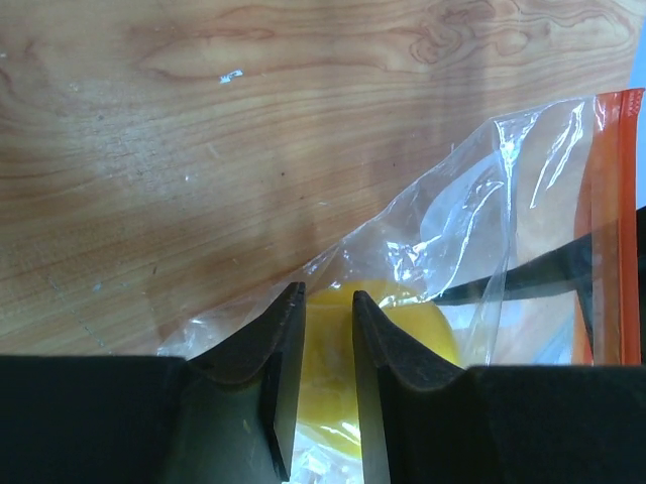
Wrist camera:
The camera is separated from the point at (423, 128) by 21.3 centimeters.
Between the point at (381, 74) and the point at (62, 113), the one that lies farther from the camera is the point at (381, 74).
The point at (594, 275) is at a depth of 14.9 centimeters.
